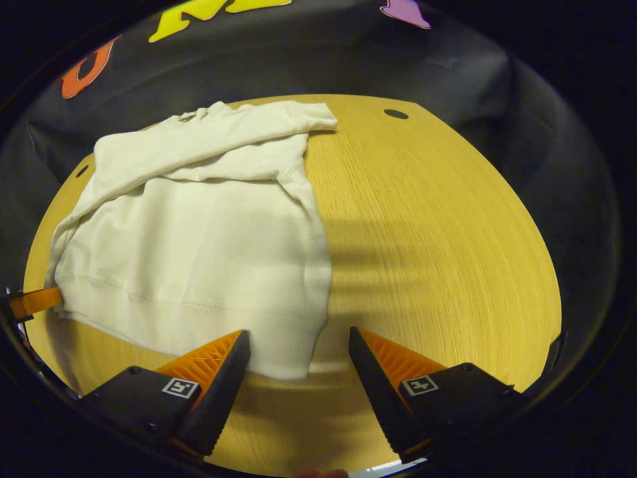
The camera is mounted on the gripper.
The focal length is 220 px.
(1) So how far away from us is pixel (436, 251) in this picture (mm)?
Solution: 179mm
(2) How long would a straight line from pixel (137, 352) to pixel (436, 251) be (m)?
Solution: 0.296m
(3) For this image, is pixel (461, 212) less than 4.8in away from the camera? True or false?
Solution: false
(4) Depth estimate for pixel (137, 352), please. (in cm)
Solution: 10.9cm
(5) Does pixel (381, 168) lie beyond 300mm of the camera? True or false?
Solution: false
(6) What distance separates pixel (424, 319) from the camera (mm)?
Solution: 144mm
